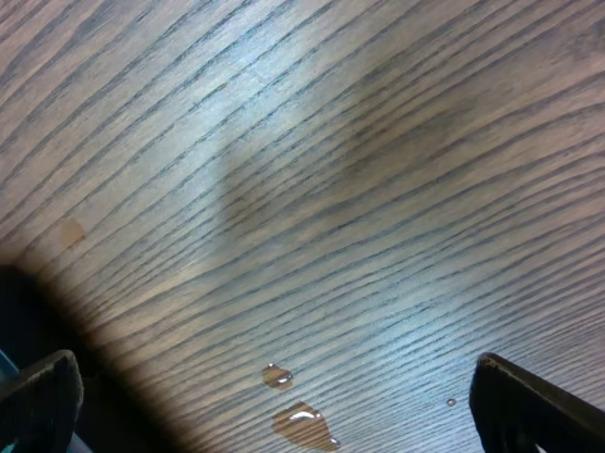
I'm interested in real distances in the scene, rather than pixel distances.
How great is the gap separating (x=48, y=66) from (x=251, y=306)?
138 mm

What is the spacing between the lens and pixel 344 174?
0.17 metres

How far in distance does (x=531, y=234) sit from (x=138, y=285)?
0.588 ft

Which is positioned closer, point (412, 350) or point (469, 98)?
point (469, 98)

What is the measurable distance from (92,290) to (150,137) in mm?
83

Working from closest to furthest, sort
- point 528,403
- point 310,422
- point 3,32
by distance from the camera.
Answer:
point 528,403
point 3,32
point 310,422

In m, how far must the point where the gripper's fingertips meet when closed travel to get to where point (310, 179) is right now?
0.10

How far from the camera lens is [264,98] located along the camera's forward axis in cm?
16.6

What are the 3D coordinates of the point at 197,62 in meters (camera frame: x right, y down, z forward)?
(-0.043, -0.067, 0.162)

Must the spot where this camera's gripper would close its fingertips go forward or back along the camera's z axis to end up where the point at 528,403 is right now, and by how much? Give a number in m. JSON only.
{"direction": "back", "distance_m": 0.018}

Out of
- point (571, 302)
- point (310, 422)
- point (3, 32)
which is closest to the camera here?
point (3, 32)

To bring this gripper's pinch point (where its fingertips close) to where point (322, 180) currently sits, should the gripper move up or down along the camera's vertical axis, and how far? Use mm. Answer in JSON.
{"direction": "up", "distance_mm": 54}

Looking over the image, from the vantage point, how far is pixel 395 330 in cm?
19.6

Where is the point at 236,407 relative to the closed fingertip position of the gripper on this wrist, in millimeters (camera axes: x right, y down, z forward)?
(-28, 61, 119)

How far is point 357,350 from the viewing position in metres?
0.20

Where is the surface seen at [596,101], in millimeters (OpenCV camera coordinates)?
(112, -48, 163)

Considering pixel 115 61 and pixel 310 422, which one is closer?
pixel 115 61

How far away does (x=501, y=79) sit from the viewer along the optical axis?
16.2cm

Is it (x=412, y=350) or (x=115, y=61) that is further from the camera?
(x=412, y=350)

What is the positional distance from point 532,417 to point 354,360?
0.429 feet

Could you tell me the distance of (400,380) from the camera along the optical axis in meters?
0.20

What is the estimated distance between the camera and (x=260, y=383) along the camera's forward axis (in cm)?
20.8

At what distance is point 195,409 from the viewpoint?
21.5 cm

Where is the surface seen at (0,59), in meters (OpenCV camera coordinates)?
(-0.129, -0.071, 0.164)

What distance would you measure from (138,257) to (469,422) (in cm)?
18.4

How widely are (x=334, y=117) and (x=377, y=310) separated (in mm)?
90

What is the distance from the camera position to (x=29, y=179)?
179 mm
